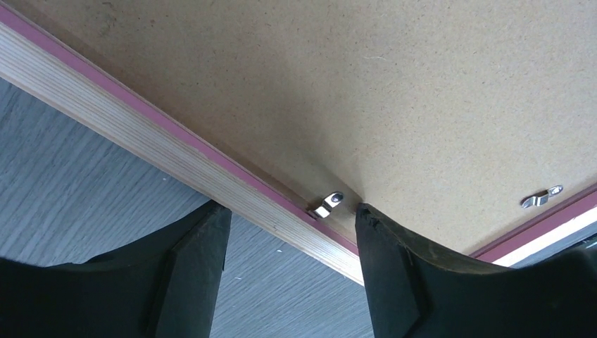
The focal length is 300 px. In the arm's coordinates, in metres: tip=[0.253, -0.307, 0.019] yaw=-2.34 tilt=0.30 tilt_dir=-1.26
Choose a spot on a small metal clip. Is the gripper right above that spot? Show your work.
Small metal clip: pixel (319, 213)
Going straight down, the gripper lands at: (291, 207)
Offset right in the picture ≈ 0.015 m
Offset up in the picture ≈ -0.007 m
Picture right, in the arm's axes = (cos(yaw), sin(yaw)) = (cos(-2.34), sin(-2.34)) = (-0.696, -0.718)
Picture up, in the arm's axes = (-sin(yaw), cos(yaw)) = (0.718, -0.696)
Move = offset right × picture right + offset up × picture up = 0.015 × (-0.696, -0.718) + (-0.007) × (0.718, -0.696) = (-0.015, -0.006) m
New position = tip + move = (0.253, -0.307) + (-0.015, -0.006) = (0.238, -0.313) m
Length of the move = √((-0.015)² + (-0.006)²) = 0.016 m
Lined up (within 0.02 m)? 0.016 < 0.02, so yes
